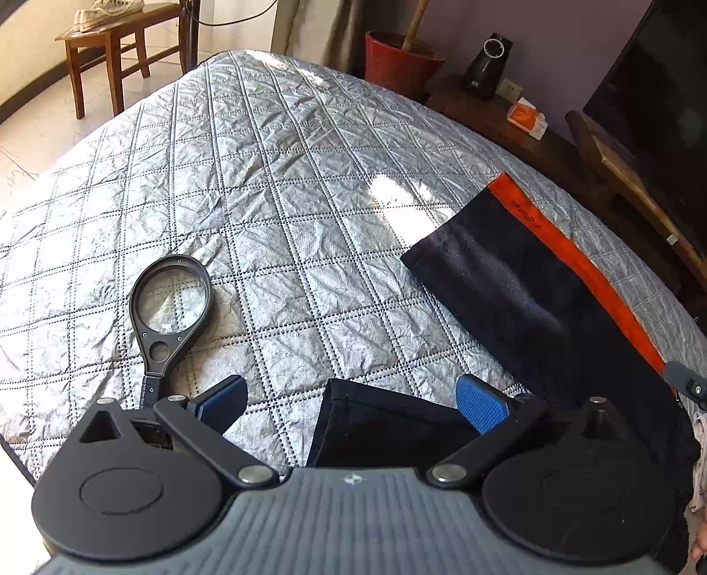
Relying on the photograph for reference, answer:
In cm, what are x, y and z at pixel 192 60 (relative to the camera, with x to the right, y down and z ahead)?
(-48.0, -72.7, 71.6)

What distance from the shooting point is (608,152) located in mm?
724

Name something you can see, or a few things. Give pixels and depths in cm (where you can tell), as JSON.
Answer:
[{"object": "silver quilted bed", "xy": [274, 186], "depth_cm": 30.3}, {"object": "wooden chair", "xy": [115, 48]}, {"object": "black magnifying glass", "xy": [170, 301]}]

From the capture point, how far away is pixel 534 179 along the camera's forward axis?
1.434 feet

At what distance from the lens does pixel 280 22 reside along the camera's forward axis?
75.0cm

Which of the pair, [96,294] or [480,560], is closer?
[480,560]

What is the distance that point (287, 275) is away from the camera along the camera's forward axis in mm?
256

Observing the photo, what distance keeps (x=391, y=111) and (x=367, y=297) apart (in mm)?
320

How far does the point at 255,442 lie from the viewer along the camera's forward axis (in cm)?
19.1

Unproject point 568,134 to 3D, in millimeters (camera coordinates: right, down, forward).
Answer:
(869, -665, 985)

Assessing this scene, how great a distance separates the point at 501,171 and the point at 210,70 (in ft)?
1.58

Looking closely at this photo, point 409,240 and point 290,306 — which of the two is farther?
point 409,240

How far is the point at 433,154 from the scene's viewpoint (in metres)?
0.39

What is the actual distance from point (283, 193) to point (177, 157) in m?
0.13

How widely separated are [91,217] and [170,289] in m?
0.13

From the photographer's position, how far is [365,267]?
0.914 ft

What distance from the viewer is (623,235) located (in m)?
0.74

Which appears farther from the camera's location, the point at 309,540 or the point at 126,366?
the point at 126,366
